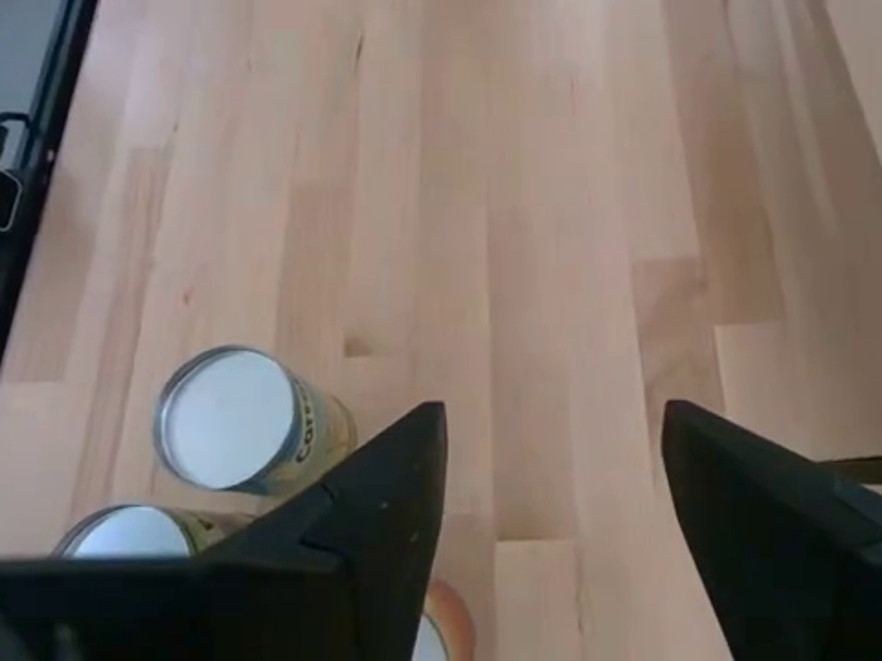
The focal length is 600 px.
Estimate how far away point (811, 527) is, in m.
0.064
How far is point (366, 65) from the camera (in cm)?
46.0
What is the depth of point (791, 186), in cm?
40.3
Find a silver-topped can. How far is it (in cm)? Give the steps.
Position in the image: (254, 432)
Endpoints: (213, 488), (289, 371)
Apparent size = sqrt((289 - 213)**2 + (488 - 371)**2) = 140 px
Actual size ~ 6.1 cm
Distance = focal length * actual size / apparent size = 600 * 6.1 / 140 = 26.1 cm
